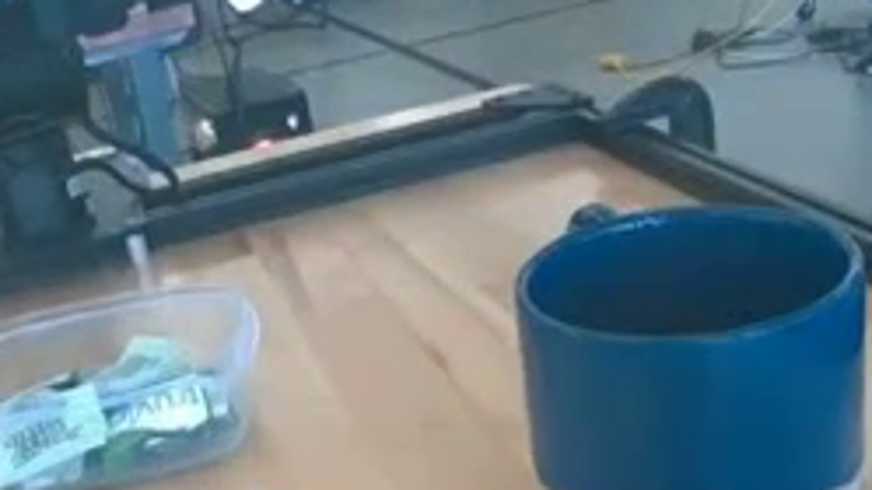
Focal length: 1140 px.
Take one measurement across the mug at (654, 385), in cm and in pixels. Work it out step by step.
True size ≈ 9.4 cm
Endpoints: (527, 385), (863, 385)
Apparent size = 863 − 527 = 336 px
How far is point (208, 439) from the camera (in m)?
0.458
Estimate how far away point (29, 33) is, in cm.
54.9
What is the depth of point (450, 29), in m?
4.156
